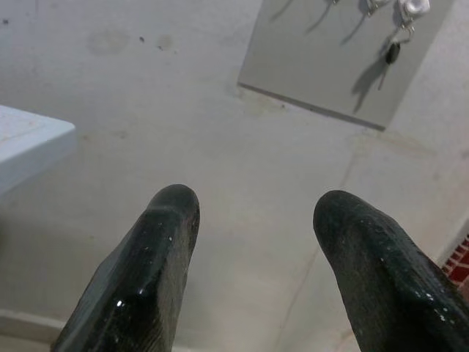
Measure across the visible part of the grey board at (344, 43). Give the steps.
Real size: about 28.2 cm
Edges: (259, 16), (418, 66)
Apparent size = sqrt((418 - 259)^2 + (66 - 16)^2) = 167 px
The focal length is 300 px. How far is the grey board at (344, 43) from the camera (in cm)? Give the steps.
Depth = focal length * real size / apparent size = 300 * 28.2 / 167 = 50.7 cm
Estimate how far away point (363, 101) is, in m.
0.525
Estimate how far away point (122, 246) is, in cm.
6.6
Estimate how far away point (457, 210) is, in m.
0.632
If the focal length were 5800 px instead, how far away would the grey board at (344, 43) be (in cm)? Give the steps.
Depth = focal length * real size / apparent size = 5800 * 28.2 / 167 = 979.4 cm
